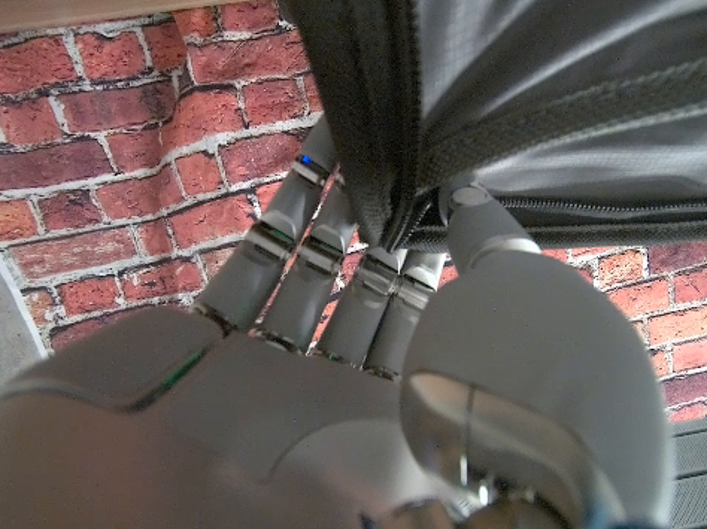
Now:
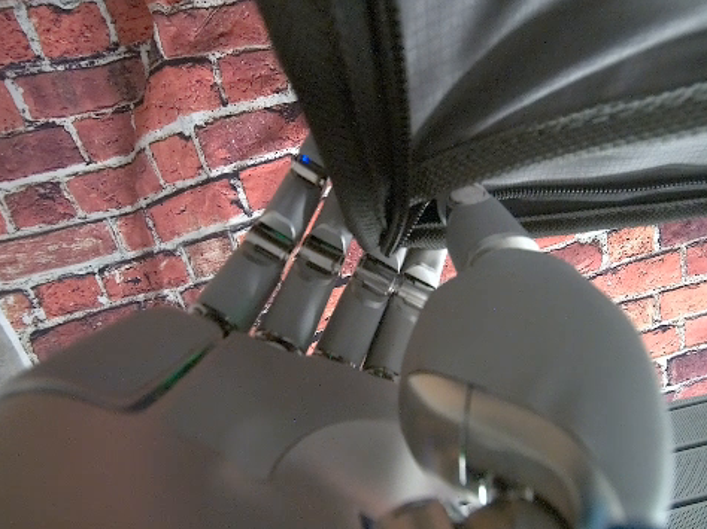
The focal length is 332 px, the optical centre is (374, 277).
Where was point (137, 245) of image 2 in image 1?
[156, 250]
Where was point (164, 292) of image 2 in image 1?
[178, 296]
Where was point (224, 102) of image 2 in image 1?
[246, 124]
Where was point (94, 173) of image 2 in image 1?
[121, 183]
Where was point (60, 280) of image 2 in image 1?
[82, 281]
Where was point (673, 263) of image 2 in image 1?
[661, 289]
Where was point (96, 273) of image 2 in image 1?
[115, 275]
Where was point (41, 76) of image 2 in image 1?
[81, 95]
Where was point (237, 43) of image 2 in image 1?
[261, 73]
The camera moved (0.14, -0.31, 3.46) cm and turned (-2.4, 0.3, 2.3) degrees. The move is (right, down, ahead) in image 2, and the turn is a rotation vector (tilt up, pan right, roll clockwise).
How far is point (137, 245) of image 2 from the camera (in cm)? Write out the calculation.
Same point in image 1: (156, 250)
Lens distortion: small
Without the rotation = (156, 250) rotated by (2.4, -0.3, -2.3) degrees = (151, 245)
Disparity in x = 151 − 137 = 14 px
Pixels from centre = 151 − 374 = -223 px
Depth = (focal length × move right − pixels from centre × move ahead) / disparity = (332 × 0.14 − (-223) × 3.46) / 14 = (46.48 − (-771.58)) / 14 = 818.06 / 14 = 58.4 cm
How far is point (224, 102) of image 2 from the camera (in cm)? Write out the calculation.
Same point in image 1: (246, 124)
Lens distortion: small, but non-square pixels can throw off triangulation
Depth ≈ 46.1 cm
